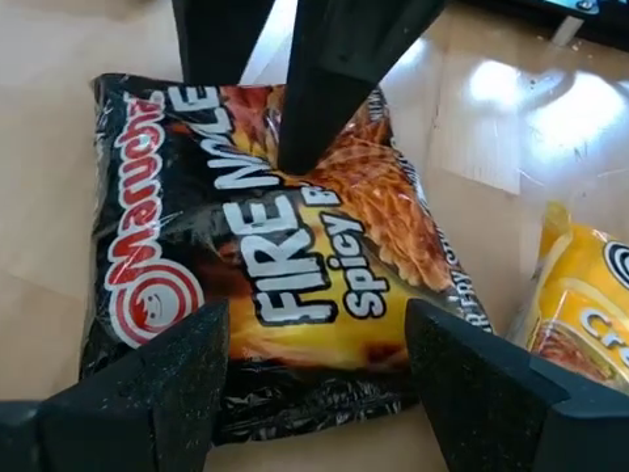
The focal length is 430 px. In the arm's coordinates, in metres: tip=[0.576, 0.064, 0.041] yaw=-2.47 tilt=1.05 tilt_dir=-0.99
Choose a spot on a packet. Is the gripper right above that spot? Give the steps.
Packet: at (261, 249)
Spot straight below the gripper: (312, 319)
Offset right in the picture ≈ -0.015 m
Offset up in the picture ≈ 0.020 m
Picture right, in the arm's axes = (cos(yaw), sin(yaw)) = (cos(-2.47), sin(-2.47)) = (-0.783, -0.622)
Picture up, in the arm's axes = (-sin(yaw), cos(yaw)) = (0.622, -0.783)
Move = offset right × picture right + offset up × picture up = -0.015 × (-0.783, -0.622) + 0.020 × (0.622, -0.783) = (0.024, -0.006) m
Goal = tip + move = (0.576, 0.064) + (0.024, -0.006) = (0.600, 0.058) m
Length of the move = √(0.024² + (-0.006)²) = 0.025 m
Lined up (within 0.02 m)? 0.025 ≥ 0.02, so no
